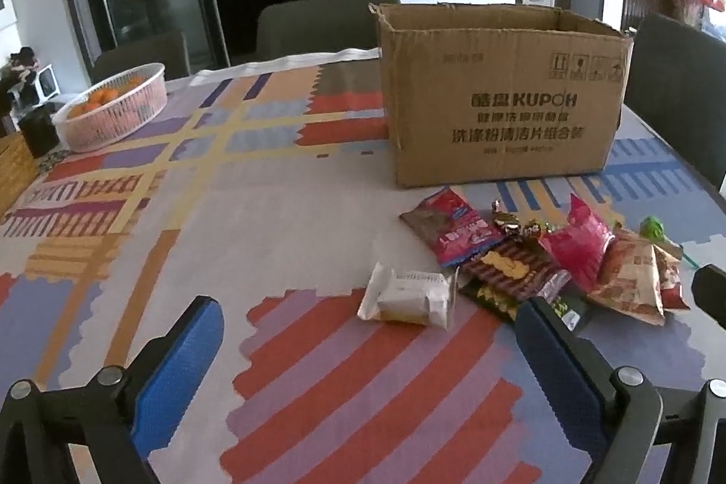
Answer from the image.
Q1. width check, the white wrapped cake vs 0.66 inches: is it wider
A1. Yes.

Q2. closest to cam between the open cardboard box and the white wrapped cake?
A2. The white wrapped cake.

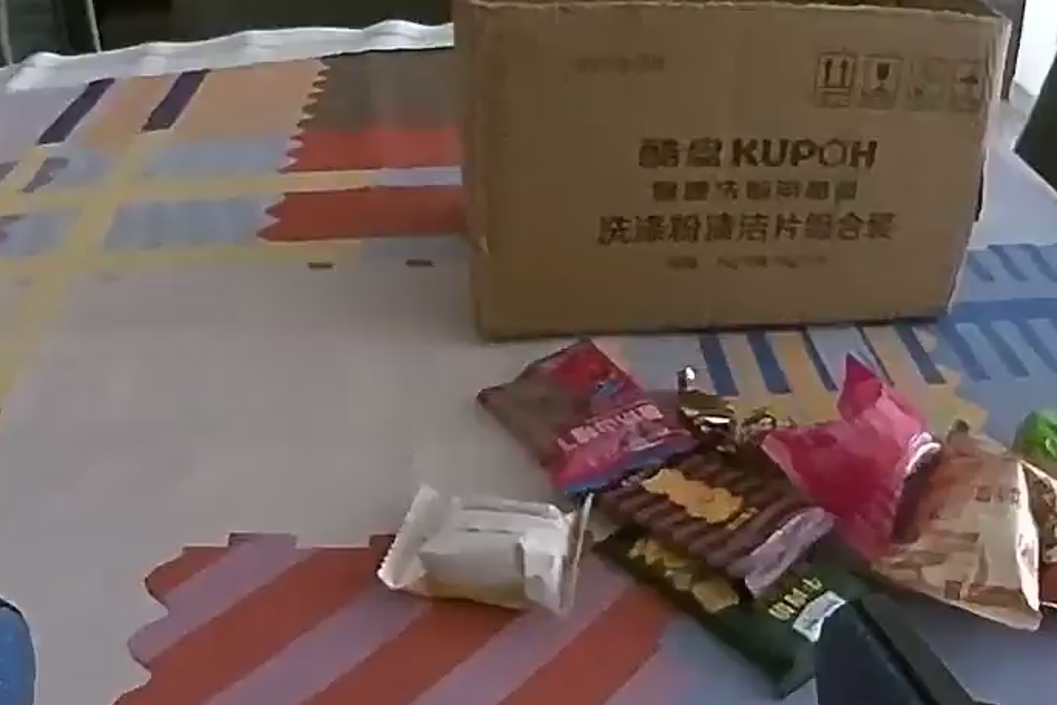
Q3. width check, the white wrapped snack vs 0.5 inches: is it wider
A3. Yes.

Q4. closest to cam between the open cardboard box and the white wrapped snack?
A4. The white wrapped snack.

